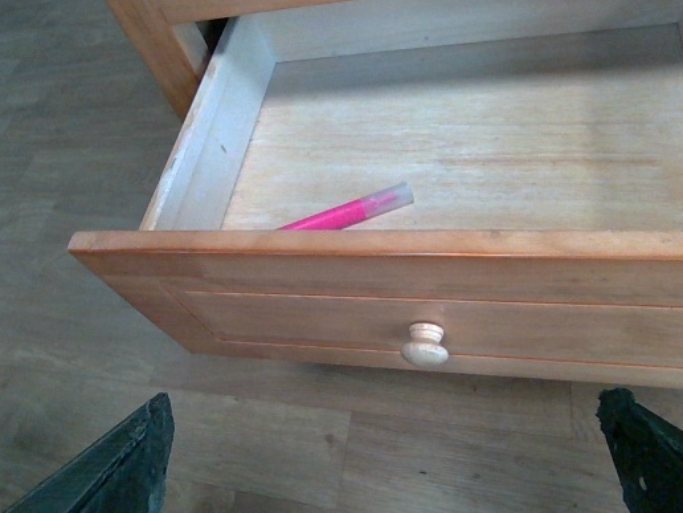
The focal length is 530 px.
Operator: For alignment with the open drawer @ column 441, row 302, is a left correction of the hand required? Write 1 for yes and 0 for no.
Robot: 0
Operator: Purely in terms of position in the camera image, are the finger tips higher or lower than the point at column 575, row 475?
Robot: higher
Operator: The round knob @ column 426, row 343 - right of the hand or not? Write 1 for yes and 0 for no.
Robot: 1
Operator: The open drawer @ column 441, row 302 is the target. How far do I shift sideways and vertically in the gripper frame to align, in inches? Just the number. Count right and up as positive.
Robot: [1.7, -2.6]
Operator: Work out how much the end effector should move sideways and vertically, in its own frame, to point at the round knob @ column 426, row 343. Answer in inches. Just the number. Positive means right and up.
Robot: [1.5, -3.6]
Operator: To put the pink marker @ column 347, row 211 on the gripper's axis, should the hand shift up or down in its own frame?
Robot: down
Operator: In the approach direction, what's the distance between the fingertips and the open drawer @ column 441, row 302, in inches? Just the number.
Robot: 5.7
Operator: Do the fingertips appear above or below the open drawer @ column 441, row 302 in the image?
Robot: below
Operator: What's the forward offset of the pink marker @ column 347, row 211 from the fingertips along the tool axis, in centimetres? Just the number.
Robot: 27.1
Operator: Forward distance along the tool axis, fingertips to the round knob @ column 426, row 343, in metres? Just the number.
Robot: 0.147
